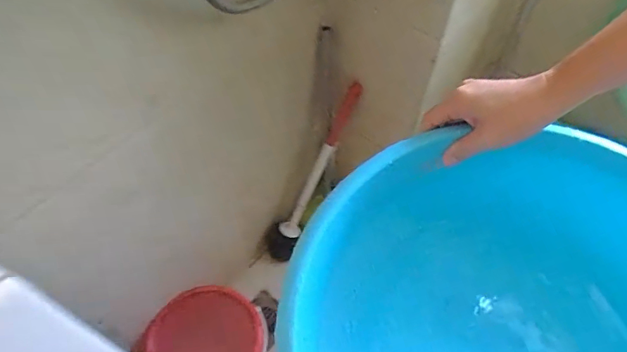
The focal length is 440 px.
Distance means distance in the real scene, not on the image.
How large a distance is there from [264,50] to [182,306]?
541 millimetres

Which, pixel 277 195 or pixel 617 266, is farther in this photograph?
pixel 277 195

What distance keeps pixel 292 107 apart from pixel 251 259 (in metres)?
0.40

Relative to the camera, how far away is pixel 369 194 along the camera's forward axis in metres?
0.44

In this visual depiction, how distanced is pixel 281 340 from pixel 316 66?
586 millimetres

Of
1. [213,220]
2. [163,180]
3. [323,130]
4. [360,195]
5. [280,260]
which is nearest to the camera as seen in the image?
[360,195]

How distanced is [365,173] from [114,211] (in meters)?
0.37

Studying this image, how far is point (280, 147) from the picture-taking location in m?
0.98

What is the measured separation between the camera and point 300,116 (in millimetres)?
955

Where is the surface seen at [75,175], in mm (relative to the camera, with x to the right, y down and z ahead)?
(-286, 0, 528)

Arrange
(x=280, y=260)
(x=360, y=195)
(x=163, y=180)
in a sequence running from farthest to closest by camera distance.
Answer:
(x=280, y=260)
(x=163, y=180)
(x=360, y=195)

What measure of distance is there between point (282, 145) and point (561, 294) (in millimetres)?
648

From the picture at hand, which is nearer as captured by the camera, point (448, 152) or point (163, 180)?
point (448, 152)

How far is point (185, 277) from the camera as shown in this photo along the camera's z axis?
35.78 inches

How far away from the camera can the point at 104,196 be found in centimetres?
57.1

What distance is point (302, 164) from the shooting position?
104.4 cm

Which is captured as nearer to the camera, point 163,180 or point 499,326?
point 499,326

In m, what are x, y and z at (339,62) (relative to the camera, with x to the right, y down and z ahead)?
(0.052, -0.230, 0.894)

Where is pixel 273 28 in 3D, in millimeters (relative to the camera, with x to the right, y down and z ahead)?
(-69, -259, 768)

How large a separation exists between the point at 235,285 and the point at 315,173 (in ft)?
1.13

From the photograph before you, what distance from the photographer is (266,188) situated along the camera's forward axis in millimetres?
1000

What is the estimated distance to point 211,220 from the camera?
0.89 m

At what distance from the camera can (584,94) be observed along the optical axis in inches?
14.90
